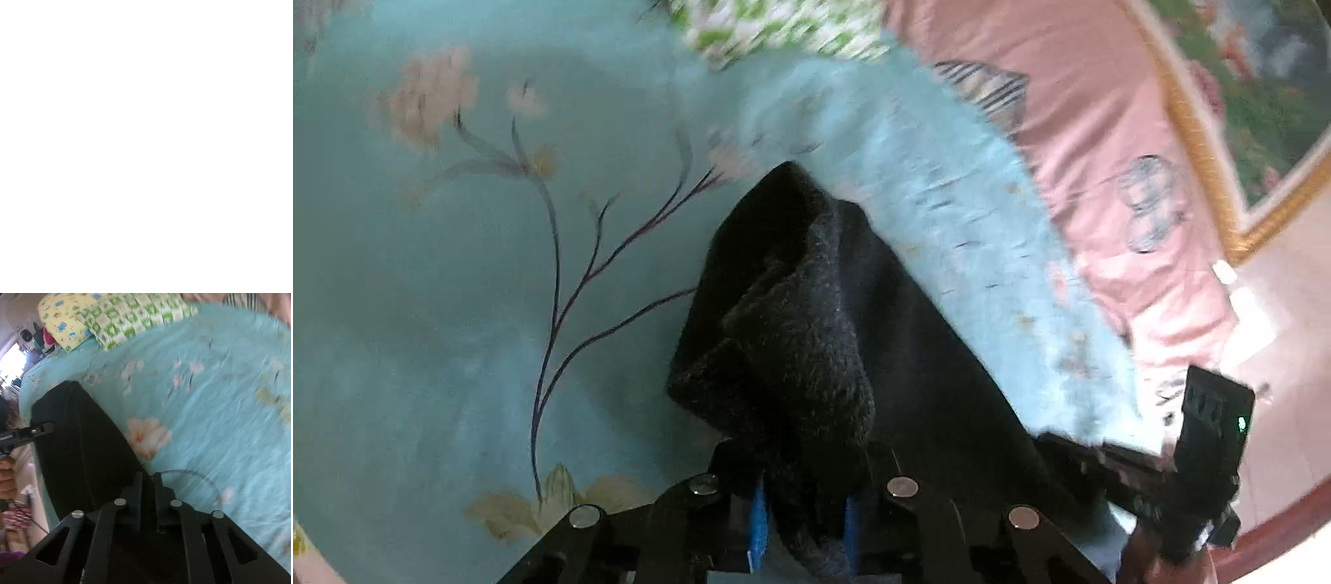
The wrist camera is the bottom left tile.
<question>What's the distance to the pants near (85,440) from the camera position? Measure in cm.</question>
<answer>16.3 cm</answer>
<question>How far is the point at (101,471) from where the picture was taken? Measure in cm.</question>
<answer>14.2 cm</answer>
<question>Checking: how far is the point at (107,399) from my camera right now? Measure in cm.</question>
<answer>22.0 cm</answer>
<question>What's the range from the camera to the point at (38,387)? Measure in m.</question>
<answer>0.347 m</answer>
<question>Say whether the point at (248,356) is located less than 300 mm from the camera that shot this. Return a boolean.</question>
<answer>True</answer>
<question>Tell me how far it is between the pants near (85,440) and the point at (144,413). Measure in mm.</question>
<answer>85 mm</answer>
